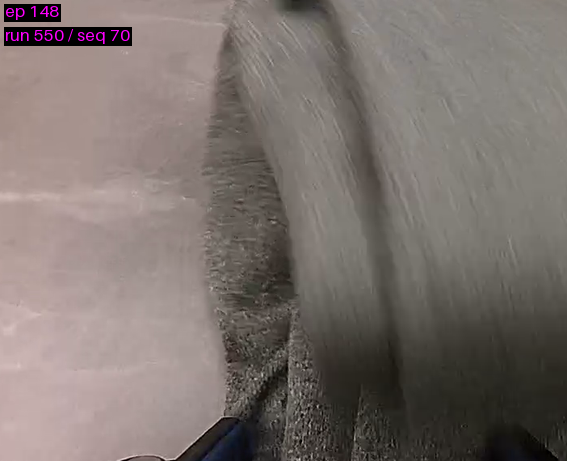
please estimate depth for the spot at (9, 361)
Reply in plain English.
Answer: In camera coordinates, the spot at (9, 361) has a depth of 15.9 centimetres.
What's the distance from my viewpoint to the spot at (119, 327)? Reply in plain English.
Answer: The depth of the spot at (119, 327) is 17.1 centimetres.
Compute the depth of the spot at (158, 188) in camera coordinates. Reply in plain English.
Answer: The photo places the spot at (158, 188) at a depth of 21.3 centimetres.
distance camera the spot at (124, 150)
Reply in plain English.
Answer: In this image, the depth of the spot at (124, 150) is roughly 22.5 centimetres.
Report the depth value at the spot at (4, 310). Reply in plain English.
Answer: Looking through the camera, the spot at (4, 310) is about 17.0 centimetres away.
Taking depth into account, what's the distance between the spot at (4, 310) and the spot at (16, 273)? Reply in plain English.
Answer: The vector from the spot at (4, 310) to the spot at (16, 273) has a length of 1.5 centimetres.
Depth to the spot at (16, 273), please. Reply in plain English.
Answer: Relative to the camera, the spot at (16, 273) sits at a depth of 18.1 centimetres.
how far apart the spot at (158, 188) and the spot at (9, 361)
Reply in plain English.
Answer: Going straight from the spot at (158, 188) to the spot at (9, 361) covers 8.1 centimetres.
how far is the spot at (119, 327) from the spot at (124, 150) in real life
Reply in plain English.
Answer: The Euclidean distance from the spot at (124, 150) to the spot at (119, 327) measures 8.0 centimetres.
